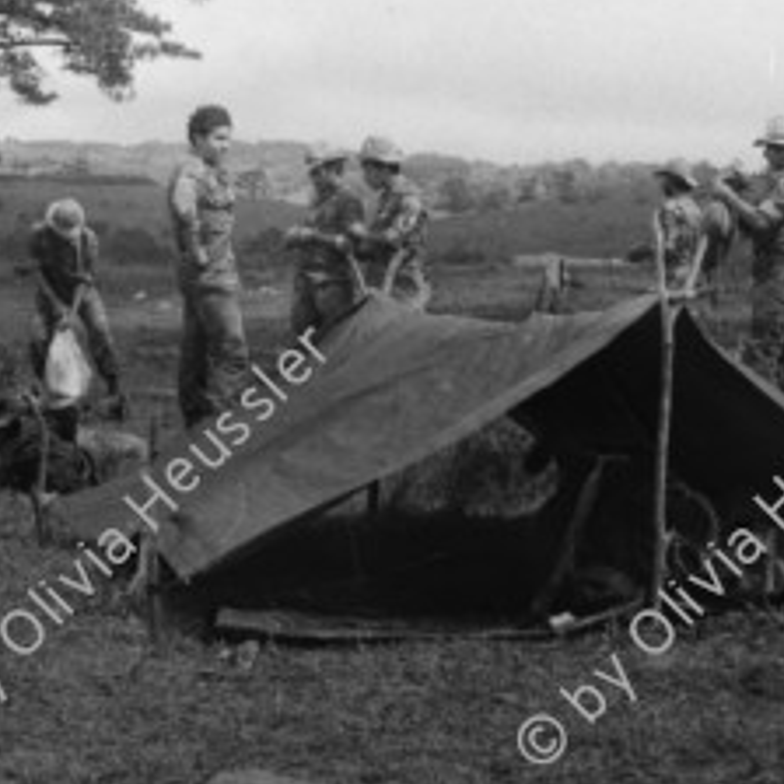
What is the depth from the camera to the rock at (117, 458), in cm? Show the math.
Edges: (79, 447), (148, 447)
Actual size across the view: about 29.8 cm
Size in the image = 148 - 79 = 69 px
Focal length: about 2230 px
Distance = focal length * actual size / size in the image = 2230 * 29.8 / 69 = 963.1 cm
